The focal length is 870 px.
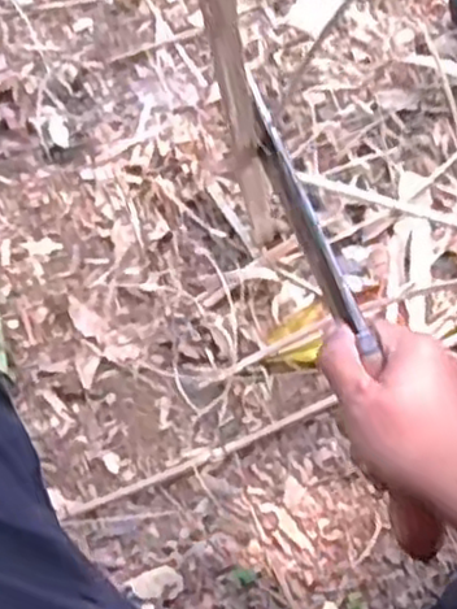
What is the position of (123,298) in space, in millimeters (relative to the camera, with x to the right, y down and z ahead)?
(-85, -4, 715)

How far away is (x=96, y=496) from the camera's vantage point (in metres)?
0.646

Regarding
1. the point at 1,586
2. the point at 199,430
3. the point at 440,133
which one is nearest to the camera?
the point at 1,586

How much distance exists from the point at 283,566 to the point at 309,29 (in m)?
0.470

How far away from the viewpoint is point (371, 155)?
74.8 cm

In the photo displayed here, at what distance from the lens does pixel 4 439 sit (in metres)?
0.348

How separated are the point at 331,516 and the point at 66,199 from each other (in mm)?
339

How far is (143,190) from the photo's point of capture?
0.739m

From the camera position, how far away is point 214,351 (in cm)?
69.2

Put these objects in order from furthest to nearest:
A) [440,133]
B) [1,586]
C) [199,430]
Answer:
[440,133] > [199,430] > [1,586]

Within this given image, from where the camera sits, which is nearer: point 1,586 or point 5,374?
point 1,586

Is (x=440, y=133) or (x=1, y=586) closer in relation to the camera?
(x=1, y=586)

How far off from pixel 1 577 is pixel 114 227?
1.508 feet

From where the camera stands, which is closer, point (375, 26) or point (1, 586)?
point (1, 586)

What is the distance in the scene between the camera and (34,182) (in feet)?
2.424

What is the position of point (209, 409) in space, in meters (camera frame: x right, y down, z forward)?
(-0.014, 0.082, 0.674)

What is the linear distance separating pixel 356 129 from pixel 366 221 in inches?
3.18

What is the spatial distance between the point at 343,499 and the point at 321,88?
1.168ft

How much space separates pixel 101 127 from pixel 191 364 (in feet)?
0.714

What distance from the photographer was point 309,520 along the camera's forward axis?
0.627 m

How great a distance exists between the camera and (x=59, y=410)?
2.219 feet

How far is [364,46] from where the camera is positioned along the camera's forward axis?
78.0cm

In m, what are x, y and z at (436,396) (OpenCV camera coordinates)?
(0.110, 0.049, 0.454)
